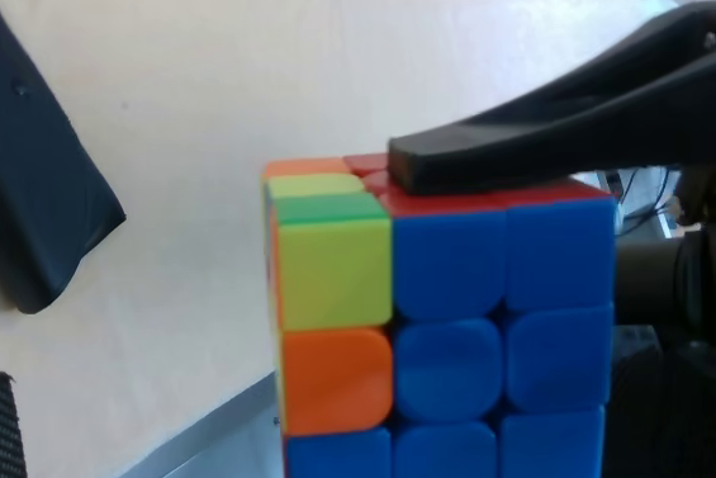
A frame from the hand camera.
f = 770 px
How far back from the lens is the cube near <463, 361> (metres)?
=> around 0.130 m
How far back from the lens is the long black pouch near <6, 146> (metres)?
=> around 0.338 m
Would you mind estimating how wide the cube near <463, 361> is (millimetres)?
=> around 18 mm
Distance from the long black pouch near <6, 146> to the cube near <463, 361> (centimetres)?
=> around 26.9 cm
